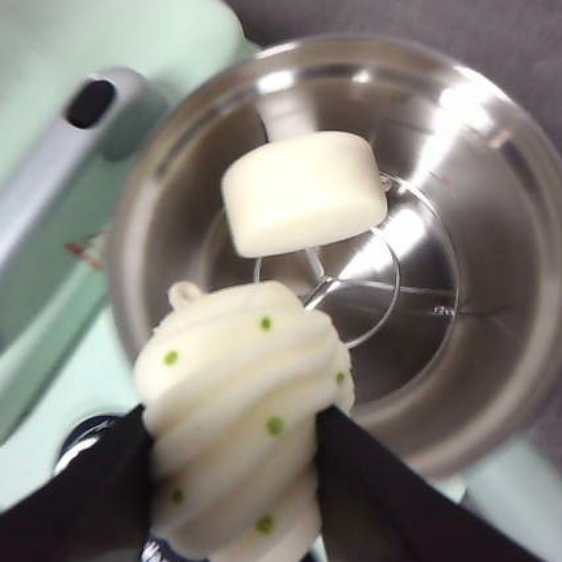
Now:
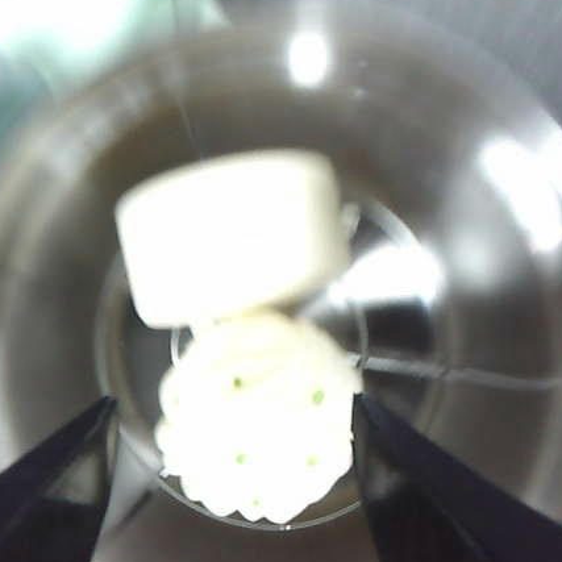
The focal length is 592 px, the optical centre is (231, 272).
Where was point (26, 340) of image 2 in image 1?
[162, 256]
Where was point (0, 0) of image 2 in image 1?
[137, 45]
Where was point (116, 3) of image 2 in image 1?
[217, 45]
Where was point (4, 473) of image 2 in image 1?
on the gripper
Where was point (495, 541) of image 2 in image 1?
on the gripper
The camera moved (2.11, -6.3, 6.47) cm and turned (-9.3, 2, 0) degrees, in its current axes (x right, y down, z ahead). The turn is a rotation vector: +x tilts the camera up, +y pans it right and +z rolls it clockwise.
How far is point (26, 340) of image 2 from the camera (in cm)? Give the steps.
Match in image 1: (162, 256)
Lens distortion: small
Without the rotation = (162, 256) rotated by (9.3, -2, 0) degrees = (139, 158)
Shift in y = 158 - 340 = -182 px
Pixels from centre = 158 - 272 = -114 px
Depth = (focal length · move down - pixels from centre · move ahead) / shift = (592 · (-6.3) - (-114) · 6.47) / (-182) = (-3729.6 - (-737.58)) / (-182) = -2992.02 / (-182) = 16.4 cm
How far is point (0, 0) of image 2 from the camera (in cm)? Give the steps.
Match in image 1: (137, 45)
Lens distortion: small
Without the rotation = (137, 45) rotated by (9.3, -2, 0) degrees = (107, -76)
Shift in x = 107 - 0 = 107 px
Pixels from centre = 107 - 231 = -124 px
Depth = (focal length · move right - pixels from centre · move ahead) / shift = (592 · 2.11 - (-124) · 6.47) / 107 = (1249.12 - (-802.28)) / 107 = 2051.4 / 107 = 19.2 cm
